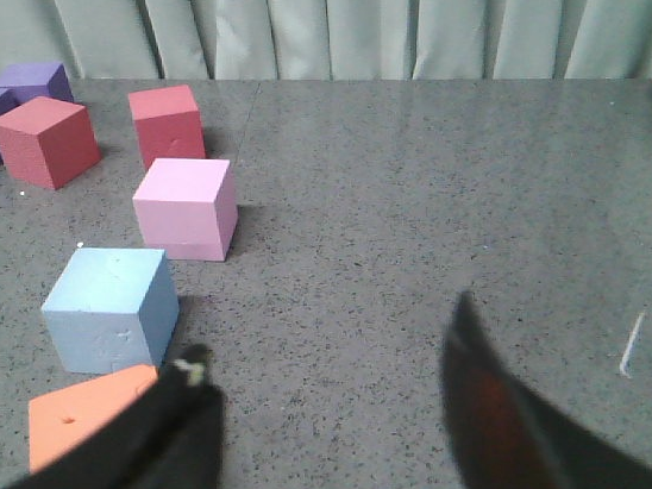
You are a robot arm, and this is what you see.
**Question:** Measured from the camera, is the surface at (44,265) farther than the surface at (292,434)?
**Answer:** Yes

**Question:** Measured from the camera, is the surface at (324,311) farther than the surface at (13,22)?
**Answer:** No

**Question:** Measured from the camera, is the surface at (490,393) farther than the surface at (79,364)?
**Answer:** No

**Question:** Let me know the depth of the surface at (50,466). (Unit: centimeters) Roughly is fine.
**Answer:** 8 cm

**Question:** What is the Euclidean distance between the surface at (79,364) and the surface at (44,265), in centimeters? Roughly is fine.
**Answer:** 12 cm

